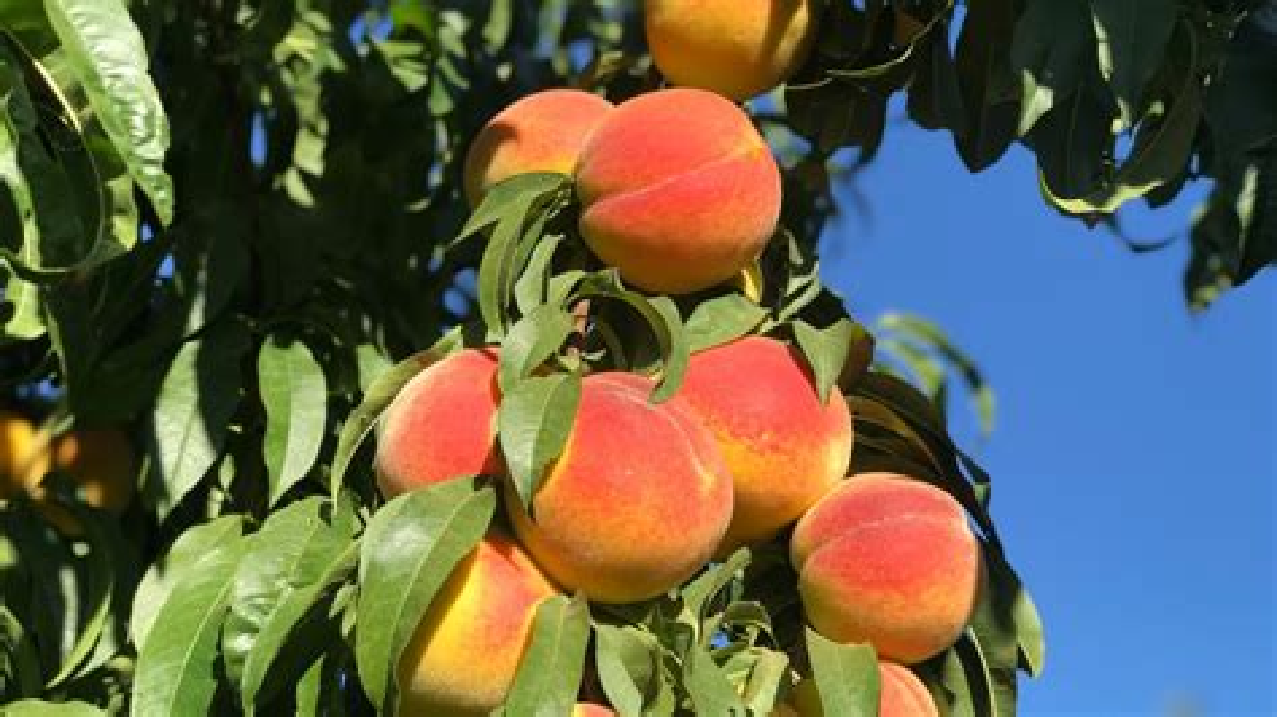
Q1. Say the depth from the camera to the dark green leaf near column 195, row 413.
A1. 127.0 cm

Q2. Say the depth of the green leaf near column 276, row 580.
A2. 108.2 cm

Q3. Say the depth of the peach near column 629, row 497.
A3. 100.8 cm

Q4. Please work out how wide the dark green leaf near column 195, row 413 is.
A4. 3.2 cm

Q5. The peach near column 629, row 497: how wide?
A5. 7.3 cm

